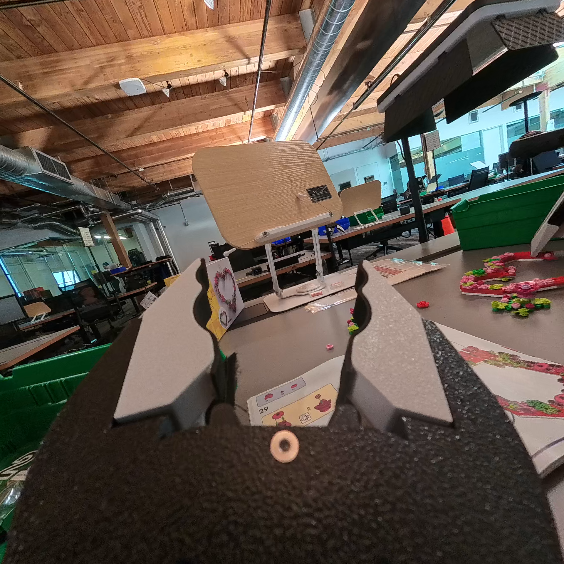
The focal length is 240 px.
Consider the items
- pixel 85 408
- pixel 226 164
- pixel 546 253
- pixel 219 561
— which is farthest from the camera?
pixel 226 164

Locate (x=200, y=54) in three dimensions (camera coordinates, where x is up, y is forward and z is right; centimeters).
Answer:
(272.8, 284.1, -97.5)

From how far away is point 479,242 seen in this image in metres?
0.524

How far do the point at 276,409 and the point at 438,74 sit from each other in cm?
67.1

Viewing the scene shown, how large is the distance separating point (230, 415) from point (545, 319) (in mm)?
346

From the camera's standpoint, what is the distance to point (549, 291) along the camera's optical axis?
295mm

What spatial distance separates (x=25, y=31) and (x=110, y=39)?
2.353 ft

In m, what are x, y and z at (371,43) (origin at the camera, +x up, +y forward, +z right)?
(2.574, 2.552, 0.968)

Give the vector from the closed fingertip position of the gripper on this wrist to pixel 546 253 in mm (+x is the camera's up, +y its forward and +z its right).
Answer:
(30, 223, 419)

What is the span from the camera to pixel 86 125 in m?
3.728

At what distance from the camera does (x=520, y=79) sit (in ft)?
1.695

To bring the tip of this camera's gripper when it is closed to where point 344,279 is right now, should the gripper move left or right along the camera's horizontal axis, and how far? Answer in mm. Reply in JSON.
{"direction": "right", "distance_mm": 156}

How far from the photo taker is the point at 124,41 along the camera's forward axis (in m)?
2.671

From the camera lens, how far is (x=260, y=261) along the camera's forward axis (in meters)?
2.924

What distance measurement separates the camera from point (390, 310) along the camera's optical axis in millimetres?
93

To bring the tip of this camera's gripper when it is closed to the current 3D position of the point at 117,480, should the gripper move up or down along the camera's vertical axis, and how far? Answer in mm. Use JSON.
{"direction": "down", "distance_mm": 53}

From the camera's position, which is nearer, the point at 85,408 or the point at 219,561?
the point at 219,561

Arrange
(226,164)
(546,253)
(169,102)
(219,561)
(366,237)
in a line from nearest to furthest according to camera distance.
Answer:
1. (219,561)
2. (546,253)
3. (226,164)
4. (366,237)
5. (169,102)

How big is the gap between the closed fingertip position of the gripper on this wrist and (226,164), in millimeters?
449

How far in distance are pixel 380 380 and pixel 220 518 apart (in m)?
0.048

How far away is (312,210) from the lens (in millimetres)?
581

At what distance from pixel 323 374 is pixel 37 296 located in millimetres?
6797

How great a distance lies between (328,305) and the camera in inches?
18.24

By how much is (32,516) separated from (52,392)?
0.323 m

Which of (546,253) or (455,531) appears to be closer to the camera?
(455,531)

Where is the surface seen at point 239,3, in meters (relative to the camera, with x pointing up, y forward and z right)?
(3.108, 2.639, -0.477)
